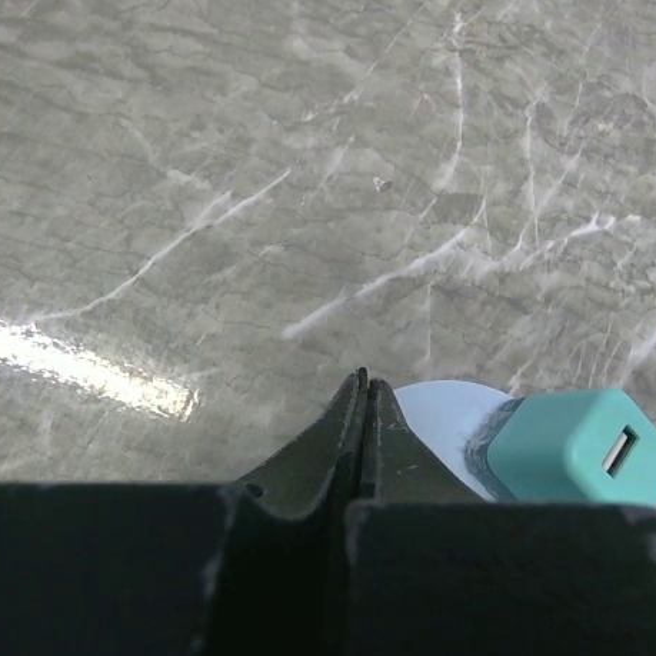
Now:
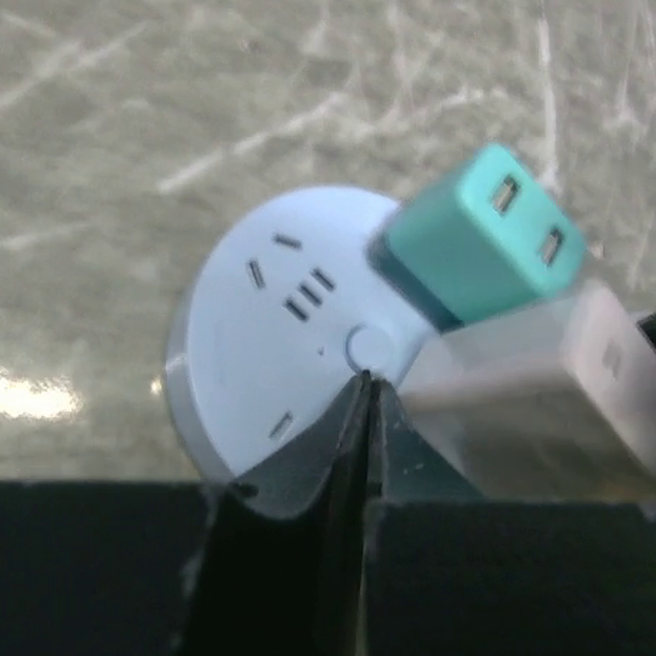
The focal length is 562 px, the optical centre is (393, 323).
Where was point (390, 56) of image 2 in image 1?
[521, 185]
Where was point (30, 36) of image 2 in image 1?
[189, 190]
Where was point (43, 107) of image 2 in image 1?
[191, 257]
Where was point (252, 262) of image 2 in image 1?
hidden
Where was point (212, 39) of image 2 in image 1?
[348, 180]
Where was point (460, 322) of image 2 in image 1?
hidden
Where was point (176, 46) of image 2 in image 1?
[314, 190]
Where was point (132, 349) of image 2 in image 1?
hidden
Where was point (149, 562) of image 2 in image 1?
on the gripper
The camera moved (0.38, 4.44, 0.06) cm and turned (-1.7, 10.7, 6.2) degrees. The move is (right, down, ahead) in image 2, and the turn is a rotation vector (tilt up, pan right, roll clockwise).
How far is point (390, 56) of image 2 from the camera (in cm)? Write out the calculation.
In image 1: (521, 185)
Lens distortion: small
With the camera's turn undone = (521, 185) rotated by (1.7, -10.7, -6.2) degrees = (398, 163)
Disparity in y = 163 - 56 = 107 px
Pixels from centre = 163 - 323 = -160 px
Depth = (focal length * move down - pixels from centre * move ahead) / disparity = (562 * 4.44 - (-160) * 0.06) / 107 = (2495.28 - (-9.6)) / 107 = 2504.88 / 107 = 23.4 cm
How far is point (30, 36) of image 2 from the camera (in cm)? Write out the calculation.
In image 1: (189, 190)
Lens distortion: small
With the camera's turn undone = (189, 190) rotated by (1.7, -10.7, -6.2) degrees = (42, 190)
Disparity in y = 190 - 36 = 154 px
Pixels from centre = 190 - 323 = -133 px
Depth = (focal length * move down - pixels from centre * move ahead) / disparity = (562 * 4.44 - (-133) * 0.06) / 154 = (2495.28 - (-7.98)) / 154 = 2503.26 / 154 = 16.3 cm
